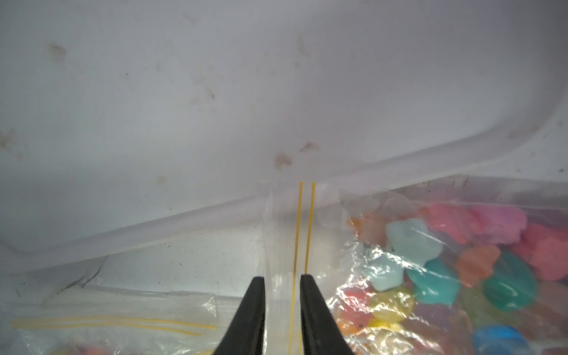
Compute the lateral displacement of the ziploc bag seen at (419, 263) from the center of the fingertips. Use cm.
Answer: 7.3 cm to the right
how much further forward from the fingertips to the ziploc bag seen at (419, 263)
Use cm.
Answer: about 1.3 cm
